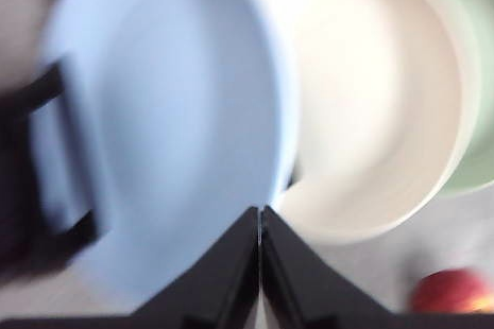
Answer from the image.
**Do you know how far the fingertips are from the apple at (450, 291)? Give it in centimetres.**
About 38 centimetres.

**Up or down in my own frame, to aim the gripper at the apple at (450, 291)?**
Down.

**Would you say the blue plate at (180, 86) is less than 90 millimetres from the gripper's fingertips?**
nope

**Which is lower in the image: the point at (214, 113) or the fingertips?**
The fingertips.

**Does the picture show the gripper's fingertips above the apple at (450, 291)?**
Yep.

